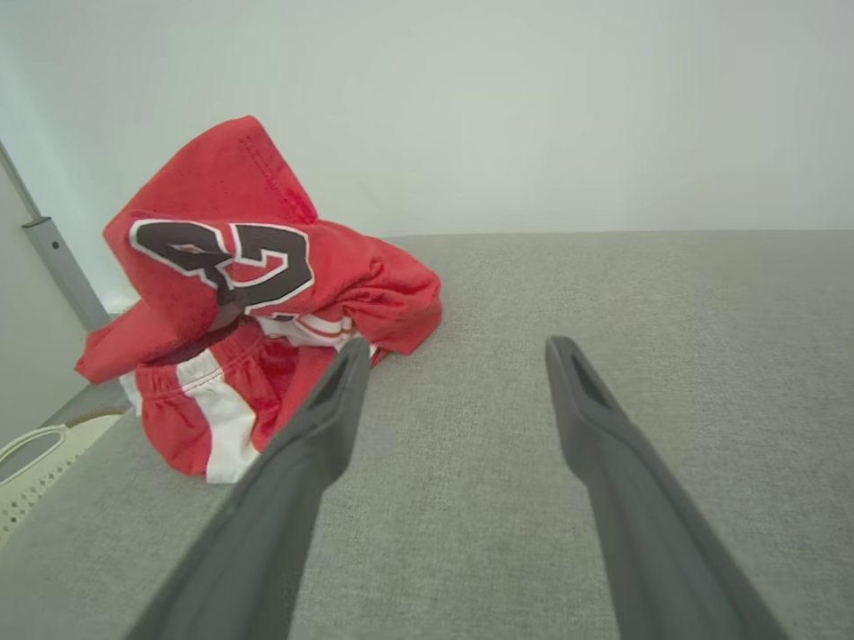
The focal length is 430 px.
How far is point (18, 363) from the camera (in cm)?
68.0
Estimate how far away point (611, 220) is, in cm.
63.3
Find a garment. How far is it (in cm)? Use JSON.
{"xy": [221, 241], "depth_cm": 21.4}
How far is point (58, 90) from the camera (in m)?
0.675
